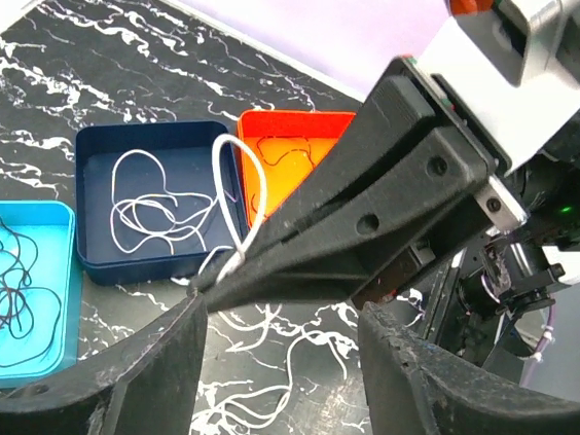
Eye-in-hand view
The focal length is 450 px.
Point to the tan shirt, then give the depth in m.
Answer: not visible
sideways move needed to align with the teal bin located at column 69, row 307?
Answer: left: 0.217 m
